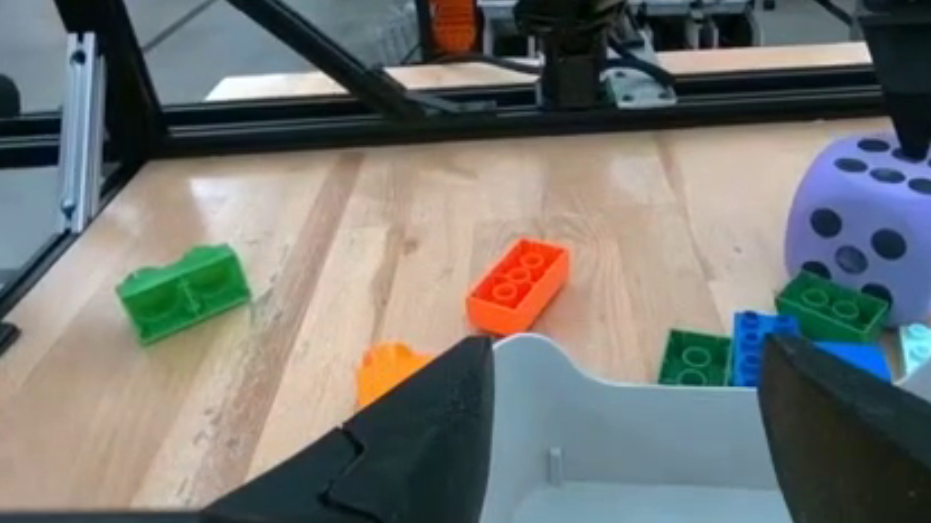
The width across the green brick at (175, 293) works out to 4 cm.
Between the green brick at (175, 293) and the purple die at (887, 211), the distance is 38 cm.
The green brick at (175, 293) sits 40 cm from the camera.
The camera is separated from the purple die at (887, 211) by 35 cm.
